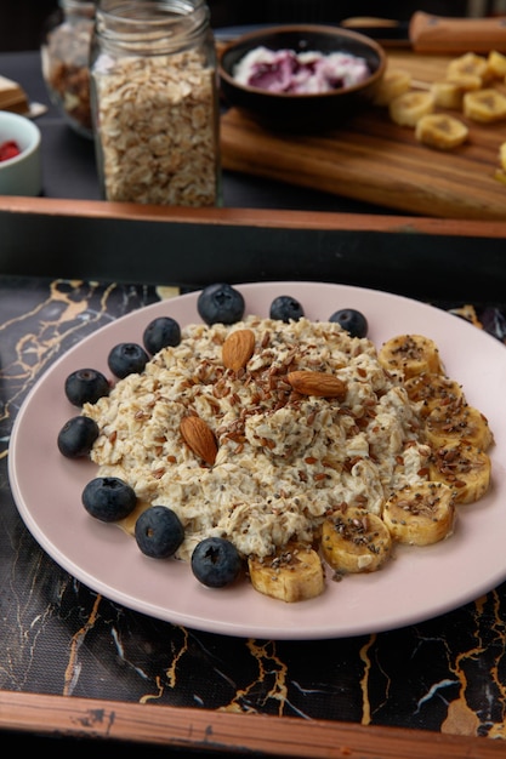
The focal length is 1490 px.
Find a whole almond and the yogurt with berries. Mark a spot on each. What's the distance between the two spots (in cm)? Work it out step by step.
Whole almond: at (317, 383), depth ≈ 62.1 cm
Yogurt with berries: at (300, 70), depth ≈ 88.4 cm
Gap in the image plane ≈ 18.5 cm
Depth gap = 88.4 - 62.1 = 26.3 cm
Distance = sqrt(gap in the image plane^2 + depth gap^2) = sqrt(18.5^2 + 26.3^2) = 32.2 cm
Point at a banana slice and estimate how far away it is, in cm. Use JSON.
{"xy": [289, 574], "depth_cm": 57.1}
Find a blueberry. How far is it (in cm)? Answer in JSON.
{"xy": [108, 498], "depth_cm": 60.4}
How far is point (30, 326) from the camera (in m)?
0.76
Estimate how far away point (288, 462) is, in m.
0.61
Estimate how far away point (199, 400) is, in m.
0.64
